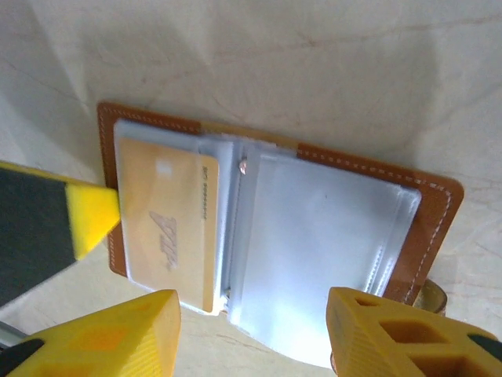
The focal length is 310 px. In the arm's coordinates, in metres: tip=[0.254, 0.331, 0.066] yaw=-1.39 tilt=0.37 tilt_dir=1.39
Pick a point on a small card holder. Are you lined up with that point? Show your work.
Small card holder: pixel (314, 236)
Going straight down, the gripper lands at: (287, 239)
Error right in the picture ~ 0.011 m
Error up in the picture ~ 0.003 m
Picture right, in the arm's axes = (cos(yaw), sin(yaw)) = (cos(-1.39), sin(-1.39)) = (0.180, -0.984)
Picture up, in the arm's axes = (-sin(yaw), cos(yaw)) = (0.984, 0.180)
Move = error right * picture right + error up * picture up = 0.011 * (0.180, -0.984) + 0.003 * (0.984, 0.180) = (0.005, -0.010) m
Target = tip + move = (0.254, 0.331) + (0.005, -0.010) = (0.259, 0.321) m
Distance to move = sqrt(0.005**2 + (-0.010)**2) = 0.011 m
Lined up (within 0.02 m)? 0.011 < 0.02, so yes
